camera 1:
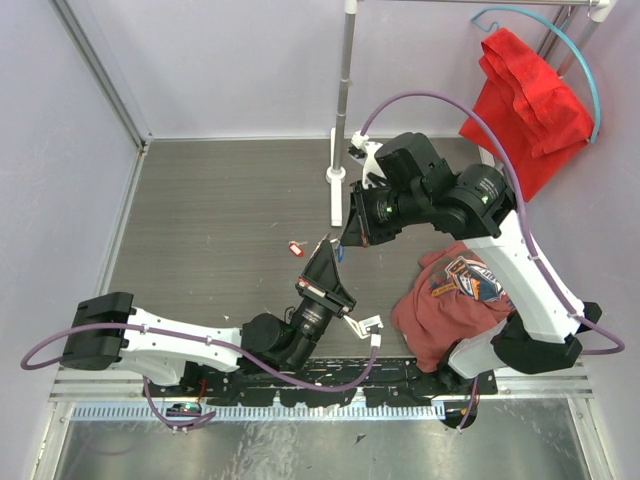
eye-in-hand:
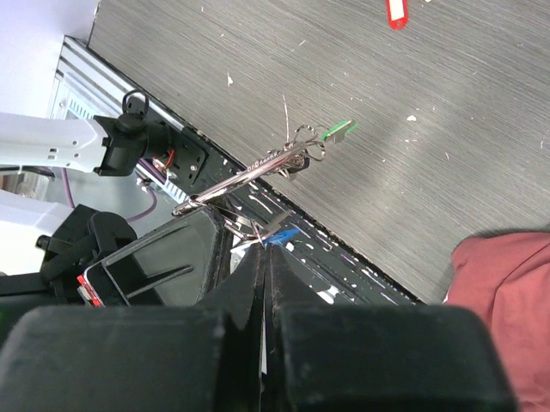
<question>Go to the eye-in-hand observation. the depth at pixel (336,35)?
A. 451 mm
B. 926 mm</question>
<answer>A</answer>
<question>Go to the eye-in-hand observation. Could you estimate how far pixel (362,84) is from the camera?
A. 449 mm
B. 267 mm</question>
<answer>A</answer>
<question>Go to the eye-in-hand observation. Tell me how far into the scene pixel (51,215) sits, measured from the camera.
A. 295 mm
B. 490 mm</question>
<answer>A</answer>
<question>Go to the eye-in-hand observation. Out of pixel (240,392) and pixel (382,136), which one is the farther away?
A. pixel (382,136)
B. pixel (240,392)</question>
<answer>A</answer>
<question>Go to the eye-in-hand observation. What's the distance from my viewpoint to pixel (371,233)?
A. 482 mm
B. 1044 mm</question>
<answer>A</answer>
